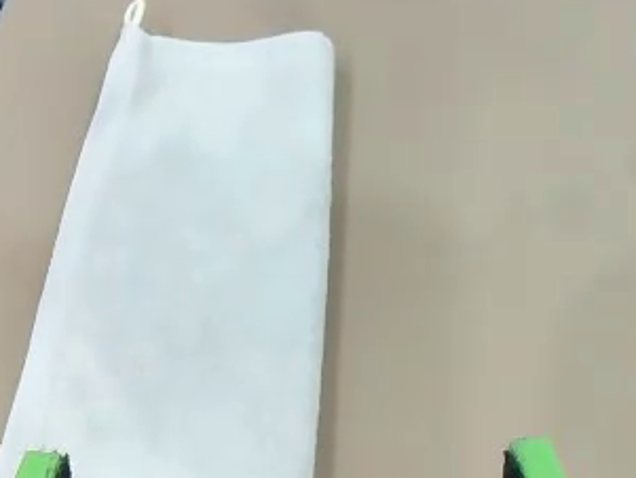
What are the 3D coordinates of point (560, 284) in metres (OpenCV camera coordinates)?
(0.155, 0.029, 0.473)

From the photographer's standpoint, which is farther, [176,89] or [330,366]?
[176,89]

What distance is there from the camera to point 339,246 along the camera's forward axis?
0.48 meters

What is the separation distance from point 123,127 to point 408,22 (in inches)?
9.67

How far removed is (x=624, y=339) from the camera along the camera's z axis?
45.4 centimetres

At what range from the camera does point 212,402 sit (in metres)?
0.41

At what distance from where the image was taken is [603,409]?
1.402 feet

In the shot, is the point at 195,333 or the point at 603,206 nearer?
the point at 195,333

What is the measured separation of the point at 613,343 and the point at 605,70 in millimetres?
249

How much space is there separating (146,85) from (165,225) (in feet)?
0.41

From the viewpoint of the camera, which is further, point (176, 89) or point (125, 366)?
point (176, 89)

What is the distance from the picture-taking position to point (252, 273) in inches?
18.16

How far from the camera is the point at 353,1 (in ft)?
2.00

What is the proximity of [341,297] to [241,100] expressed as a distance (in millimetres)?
169

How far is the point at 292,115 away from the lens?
0.53 metres

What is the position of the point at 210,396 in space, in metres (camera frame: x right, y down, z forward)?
(-0.059, 0.087, 0.414)

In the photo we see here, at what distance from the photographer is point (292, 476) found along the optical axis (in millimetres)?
389

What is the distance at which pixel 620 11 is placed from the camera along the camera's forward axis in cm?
63.4

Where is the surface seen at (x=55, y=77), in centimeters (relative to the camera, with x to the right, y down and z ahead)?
(-19.8, -12.4, 55.2)

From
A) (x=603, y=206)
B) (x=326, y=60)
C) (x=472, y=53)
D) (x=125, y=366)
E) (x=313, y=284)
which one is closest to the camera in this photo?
(x=125, y=366)

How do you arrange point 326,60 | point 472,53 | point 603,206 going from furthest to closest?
point 472,53 → point 326,60 → point 603,206

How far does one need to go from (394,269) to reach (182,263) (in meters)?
0.13

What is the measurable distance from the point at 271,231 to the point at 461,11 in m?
0.27
